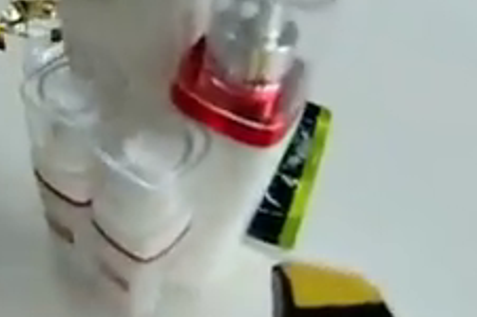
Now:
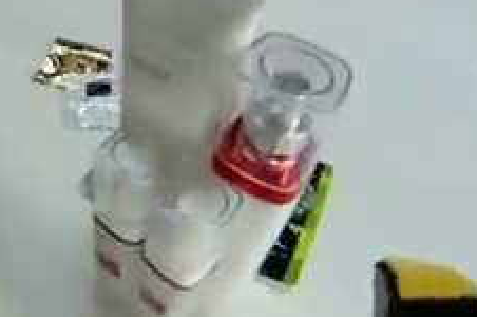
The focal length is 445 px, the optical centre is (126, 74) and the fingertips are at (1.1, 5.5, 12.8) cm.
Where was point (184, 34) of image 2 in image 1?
out of view
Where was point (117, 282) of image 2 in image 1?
[74, 253]
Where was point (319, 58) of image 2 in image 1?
out of view
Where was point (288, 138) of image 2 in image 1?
[267, 52]
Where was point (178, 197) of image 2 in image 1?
[123, 140]
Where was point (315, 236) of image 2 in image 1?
[312, 190]
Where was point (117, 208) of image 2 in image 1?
[56, 159]
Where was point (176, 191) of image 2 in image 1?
[121, 132]
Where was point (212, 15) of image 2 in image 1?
out of view
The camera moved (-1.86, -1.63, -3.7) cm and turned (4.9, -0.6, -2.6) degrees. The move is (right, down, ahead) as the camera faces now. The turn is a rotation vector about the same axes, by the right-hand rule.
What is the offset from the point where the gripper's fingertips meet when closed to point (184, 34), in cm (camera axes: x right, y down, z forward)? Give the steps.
Same point in image 1: out of view, so can't triangulate
Depth by eye ~ 16.1 cm
Right of the camera = (x - centre x) * depth / focal length = (184 - 126) * 16.1 / 445 = 2.1 cm
Down from the camera = (y - centre y) * depth / focal length = (34 - 74) * 16.1 / 445 = -1.4 cm
Offset = (right, down, depth) - fingertips = (2.1, -1.4, 16.1) - (1.1, 5.5, 12.8) = (1.0, -6.9, 3.3) cm
Is that point where the fingertips would close? no
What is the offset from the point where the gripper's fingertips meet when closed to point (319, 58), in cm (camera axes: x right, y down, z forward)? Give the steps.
Same point in image 1: out of view, so can't triangulate
Depth by eye ~ 14.9 cm
Right of the camera ~ 6.9 cm
Down from the camera ~ -0.6 cm
Offset = (right, down, depth) - fingertips = (6.9, -0.6, 14.9) - (1.1, 5.5, 12.8) = (5.8, -6.1, 2.1) cm
Is that point where the fingertips would close? no
